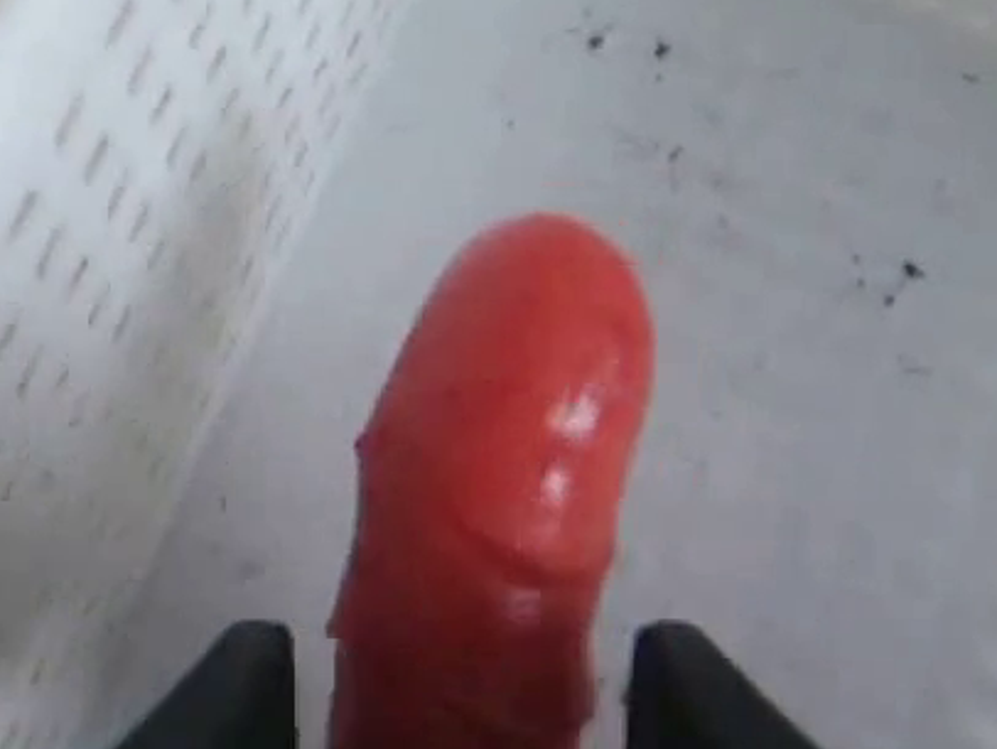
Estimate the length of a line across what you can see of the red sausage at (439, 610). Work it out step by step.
Physical span ~ 2.3 cm
Endpoints: (337, 599), (594, 628)
Span in pixels = sqrt((594 - 337)**2 + (628 - 599)**2) = 259 px
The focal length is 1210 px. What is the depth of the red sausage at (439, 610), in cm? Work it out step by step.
Distance = focal length * physical span / span in pixels = 1210 * 2.3 / 259 = 10.7 cm
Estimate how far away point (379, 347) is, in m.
0.180
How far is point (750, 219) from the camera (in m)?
0.185
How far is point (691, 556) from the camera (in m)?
0.174
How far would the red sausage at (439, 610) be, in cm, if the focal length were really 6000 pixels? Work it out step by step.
Distance = focal length * physical span / span in pixels = 6000 * 2.3 / 259 = 53.3 cm
